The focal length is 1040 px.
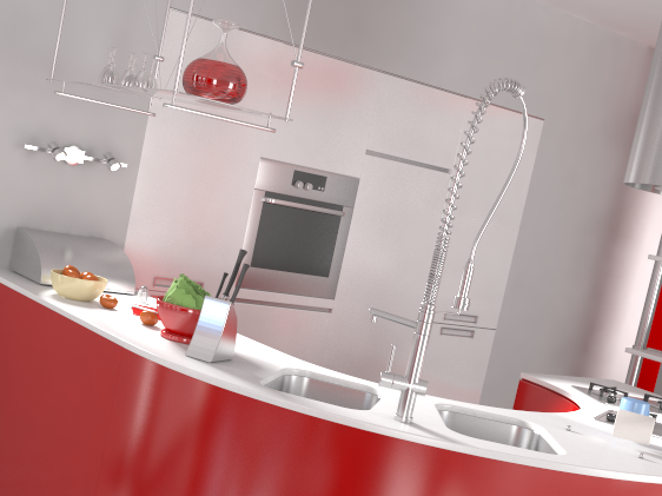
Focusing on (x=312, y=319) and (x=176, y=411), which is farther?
(x=312, y=319)

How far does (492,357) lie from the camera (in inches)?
233

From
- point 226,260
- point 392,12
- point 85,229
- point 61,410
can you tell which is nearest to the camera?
point 61,410

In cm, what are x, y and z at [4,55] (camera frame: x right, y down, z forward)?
(-123, -72, 387)

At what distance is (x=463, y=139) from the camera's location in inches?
215

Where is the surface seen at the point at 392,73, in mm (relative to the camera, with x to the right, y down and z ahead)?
(290, -831, 5088)

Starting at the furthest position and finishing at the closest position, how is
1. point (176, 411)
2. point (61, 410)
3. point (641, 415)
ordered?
point (61, 410) → point (641, 415) → point (176, 411)

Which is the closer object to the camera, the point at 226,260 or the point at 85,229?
the point at 85,229

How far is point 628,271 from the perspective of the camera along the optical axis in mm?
6541

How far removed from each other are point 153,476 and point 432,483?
793 millimetres

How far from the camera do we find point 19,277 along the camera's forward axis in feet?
12.7

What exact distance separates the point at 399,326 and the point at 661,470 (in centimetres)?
265

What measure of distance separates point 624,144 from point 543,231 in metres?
0.79

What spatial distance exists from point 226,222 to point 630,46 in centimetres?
283

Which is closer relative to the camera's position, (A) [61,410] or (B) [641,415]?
(B) [641,415]

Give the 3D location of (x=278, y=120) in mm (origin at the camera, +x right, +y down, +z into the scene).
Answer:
(-238, -569, 4714)

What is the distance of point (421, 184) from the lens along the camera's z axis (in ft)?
17.5

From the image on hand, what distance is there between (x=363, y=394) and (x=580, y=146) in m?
3.33

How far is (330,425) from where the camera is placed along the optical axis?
2.64 meters

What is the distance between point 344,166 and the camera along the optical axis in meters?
5.00

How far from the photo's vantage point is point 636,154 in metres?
3.62

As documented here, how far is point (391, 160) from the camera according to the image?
5.18m

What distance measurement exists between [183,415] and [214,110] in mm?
1244
